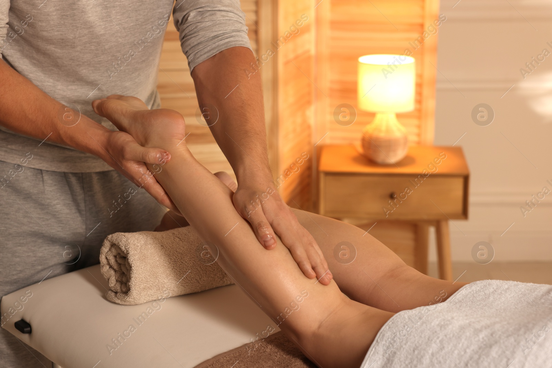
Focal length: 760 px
Prompt: Judging by the image, how wide do you think the wooden nightstand is?
Response: 0.38 m.

Prompt: Looking at the table lamp, how wide is it?
Response: 0.17 m.

Prompt: Figure out the length of the table lamp.
Response: 0.34 m.

Prompt: What's the distance from my viewpoint to the table lamp?
Response: 2.36 m.

Prompt: Distance from the wooden nightstand at column 398, row 192 to the table lamp at column 385, row 102?
Response: 0.28 m.

